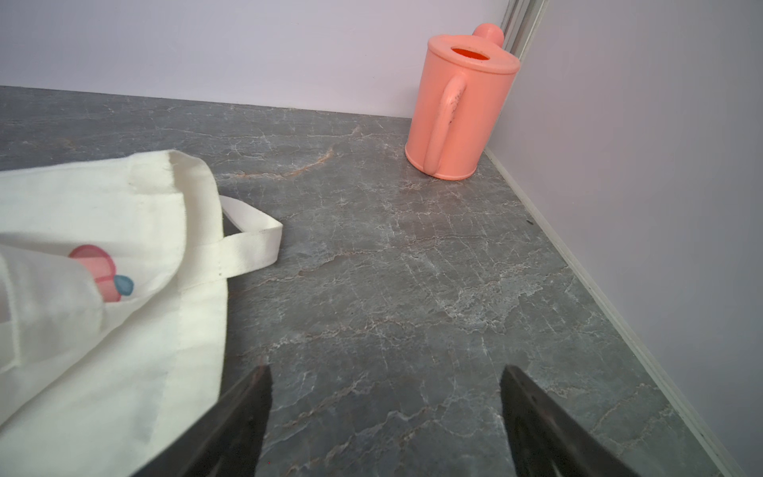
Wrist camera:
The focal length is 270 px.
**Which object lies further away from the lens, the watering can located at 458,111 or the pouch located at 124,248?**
The watering can.

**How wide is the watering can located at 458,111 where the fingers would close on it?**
Roughly 8.9 cm.

